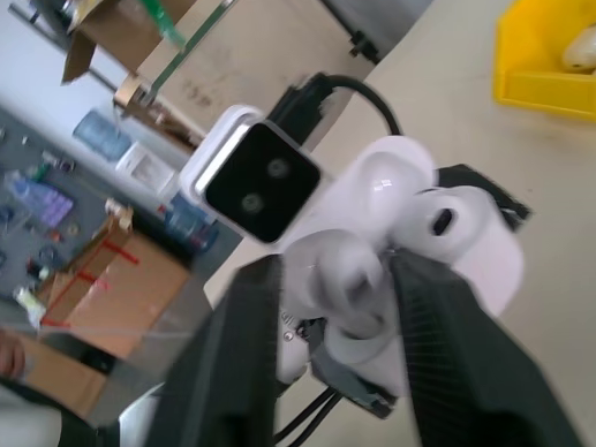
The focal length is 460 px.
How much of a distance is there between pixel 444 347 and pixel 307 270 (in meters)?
0.047

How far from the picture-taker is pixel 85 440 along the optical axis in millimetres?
300

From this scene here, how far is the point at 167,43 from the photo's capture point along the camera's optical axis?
0.943 meters

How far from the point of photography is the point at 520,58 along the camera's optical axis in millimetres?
380

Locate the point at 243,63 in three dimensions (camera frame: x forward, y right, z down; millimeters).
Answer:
(999, -115, -344)

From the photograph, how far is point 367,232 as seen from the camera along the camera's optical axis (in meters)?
0.112

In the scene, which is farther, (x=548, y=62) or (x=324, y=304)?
(x=548, y=62)

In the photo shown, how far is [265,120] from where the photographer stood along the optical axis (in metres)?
0.171

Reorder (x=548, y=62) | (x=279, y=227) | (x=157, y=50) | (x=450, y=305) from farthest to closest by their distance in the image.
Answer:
(x=157, y=50), (x=548, y=62), (x=279, y=227), (x=450, y=305)

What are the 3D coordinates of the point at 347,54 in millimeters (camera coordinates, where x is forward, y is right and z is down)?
(1065, 116, -392)

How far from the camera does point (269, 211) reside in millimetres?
178

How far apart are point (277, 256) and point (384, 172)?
40 millimetres

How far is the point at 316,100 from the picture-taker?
189 millimetres

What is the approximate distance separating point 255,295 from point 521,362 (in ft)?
0.137

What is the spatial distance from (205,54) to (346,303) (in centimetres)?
96.4

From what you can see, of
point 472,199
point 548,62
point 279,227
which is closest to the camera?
point 472,199

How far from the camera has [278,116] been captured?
188 millimetres

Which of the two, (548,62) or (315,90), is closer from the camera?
(315,90)

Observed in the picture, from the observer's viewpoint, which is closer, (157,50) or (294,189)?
(294,189)

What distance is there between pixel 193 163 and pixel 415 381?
4.98 inches

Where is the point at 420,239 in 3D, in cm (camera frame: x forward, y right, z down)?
(10.4, 2.8, 0.4)

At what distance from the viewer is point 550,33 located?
0.376m
